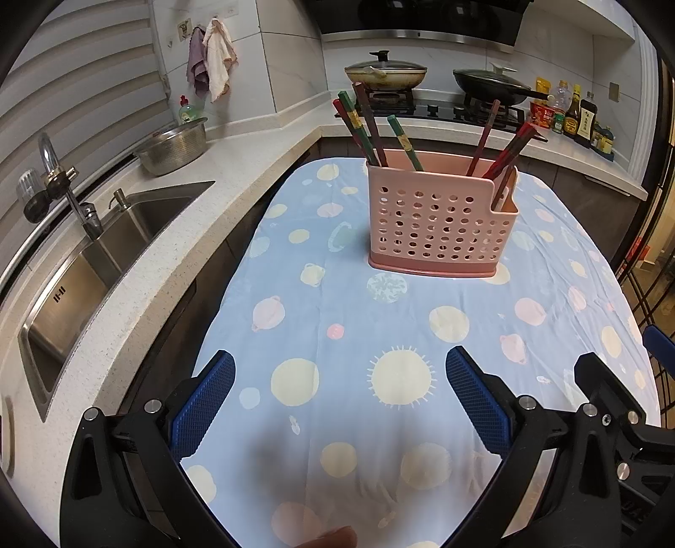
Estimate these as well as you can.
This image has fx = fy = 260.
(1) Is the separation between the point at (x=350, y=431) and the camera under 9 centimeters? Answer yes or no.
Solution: no
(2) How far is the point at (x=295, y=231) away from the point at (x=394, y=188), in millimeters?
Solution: About 207 millimeters apart.
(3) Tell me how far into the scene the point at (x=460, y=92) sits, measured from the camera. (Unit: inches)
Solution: About 36.3 inches.
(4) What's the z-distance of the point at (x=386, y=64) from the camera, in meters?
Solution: 0.701 meters, roughly.
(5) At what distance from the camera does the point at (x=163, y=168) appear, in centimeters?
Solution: That's 61.6 centimeters.
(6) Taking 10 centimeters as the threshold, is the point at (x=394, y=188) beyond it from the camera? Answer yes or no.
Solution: yes
